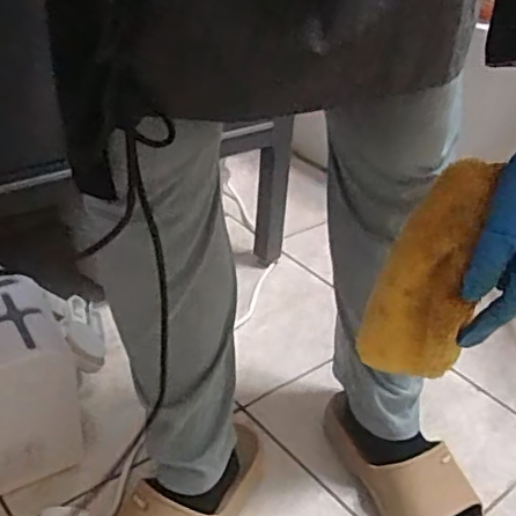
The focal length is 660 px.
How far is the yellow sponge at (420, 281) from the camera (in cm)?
44.3
